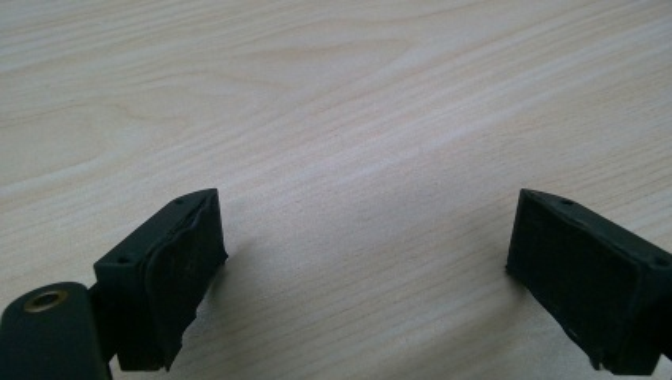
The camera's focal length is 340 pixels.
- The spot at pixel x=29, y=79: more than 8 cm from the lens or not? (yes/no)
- Yes.
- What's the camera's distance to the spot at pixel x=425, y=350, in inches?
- 3.6 in.
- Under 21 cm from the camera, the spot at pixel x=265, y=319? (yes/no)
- Yes.
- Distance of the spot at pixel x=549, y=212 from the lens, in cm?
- 7.6 cm.
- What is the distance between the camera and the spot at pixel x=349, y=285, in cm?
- 10.1 cm.
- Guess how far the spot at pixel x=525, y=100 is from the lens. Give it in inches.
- 5.2 in.
